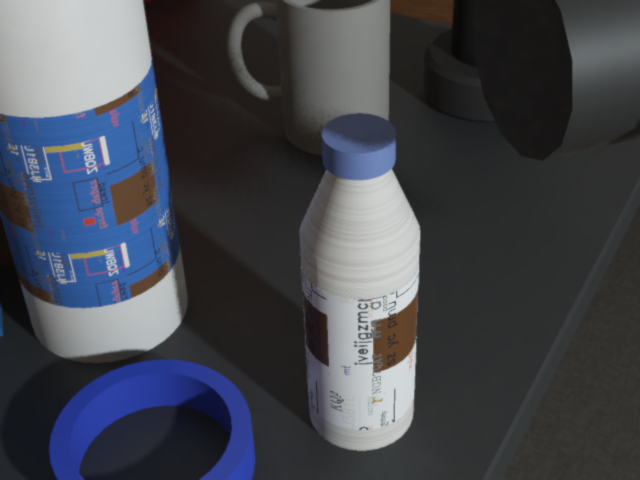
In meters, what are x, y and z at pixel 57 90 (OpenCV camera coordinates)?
(-0.115, -0.065, 0.450)

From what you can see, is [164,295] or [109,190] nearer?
[109,190]

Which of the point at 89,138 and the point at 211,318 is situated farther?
the point at 211,318

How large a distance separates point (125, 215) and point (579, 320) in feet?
0.891

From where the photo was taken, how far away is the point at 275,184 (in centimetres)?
67.7

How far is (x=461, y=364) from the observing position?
54.5cm

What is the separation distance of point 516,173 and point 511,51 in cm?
34.3

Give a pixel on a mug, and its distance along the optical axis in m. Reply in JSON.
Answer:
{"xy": [320, 62], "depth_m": 0.656}

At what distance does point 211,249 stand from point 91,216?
0.460ft

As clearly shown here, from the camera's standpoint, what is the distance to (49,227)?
49.7 centimetres

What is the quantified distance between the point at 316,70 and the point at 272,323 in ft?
0.588

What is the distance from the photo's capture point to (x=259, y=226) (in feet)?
2.109

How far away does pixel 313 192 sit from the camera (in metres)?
0.669

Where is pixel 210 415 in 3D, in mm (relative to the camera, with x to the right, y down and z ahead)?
(-55, 89, 522)

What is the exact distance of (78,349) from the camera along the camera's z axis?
550mm

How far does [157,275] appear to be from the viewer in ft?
1.772

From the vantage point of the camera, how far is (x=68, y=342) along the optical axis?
548 mm

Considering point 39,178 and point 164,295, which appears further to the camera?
point 164,295
